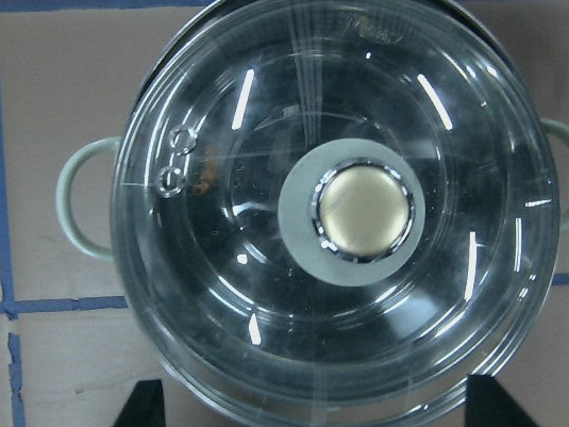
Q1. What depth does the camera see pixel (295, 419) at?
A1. 27.2 cm.

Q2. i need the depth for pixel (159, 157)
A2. 27.7 cm.

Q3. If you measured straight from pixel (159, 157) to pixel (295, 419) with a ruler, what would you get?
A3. 16.4 cm.

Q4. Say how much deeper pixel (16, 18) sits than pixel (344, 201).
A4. 17.2 cm.

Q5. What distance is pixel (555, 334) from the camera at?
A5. 42.3 cm.

